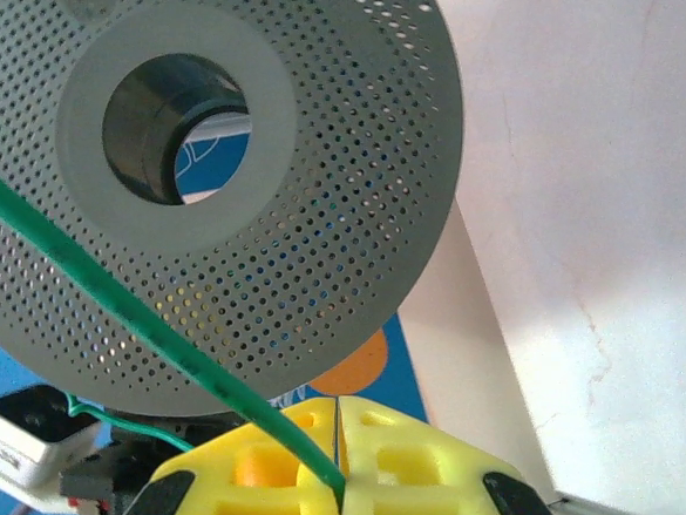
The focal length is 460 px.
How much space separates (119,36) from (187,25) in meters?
0.03

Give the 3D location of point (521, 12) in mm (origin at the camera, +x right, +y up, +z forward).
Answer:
(194, 266, 501)

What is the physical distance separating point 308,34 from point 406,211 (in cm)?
6.9

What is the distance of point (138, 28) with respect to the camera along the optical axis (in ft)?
0.53

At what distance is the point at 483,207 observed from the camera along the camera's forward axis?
0.67 metres

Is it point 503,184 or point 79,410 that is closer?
point 79,410

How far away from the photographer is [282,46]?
156mm

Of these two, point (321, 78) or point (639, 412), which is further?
point (639, 412)

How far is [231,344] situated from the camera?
0.499 feet

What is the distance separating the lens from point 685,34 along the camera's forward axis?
334mm

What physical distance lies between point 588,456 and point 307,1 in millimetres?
582

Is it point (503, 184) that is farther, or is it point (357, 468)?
point (503, 184)

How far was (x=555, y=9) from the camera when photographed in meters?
0.45

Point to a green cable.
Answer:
(113,291)

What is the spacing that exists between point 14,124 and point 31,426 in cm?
13.2

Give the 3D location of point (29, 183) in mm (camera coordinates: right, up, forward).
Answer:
(-112, 27, 161)

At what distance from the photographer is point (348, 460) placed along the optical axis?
67mm

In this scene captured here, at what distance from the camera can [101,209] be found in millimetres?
159
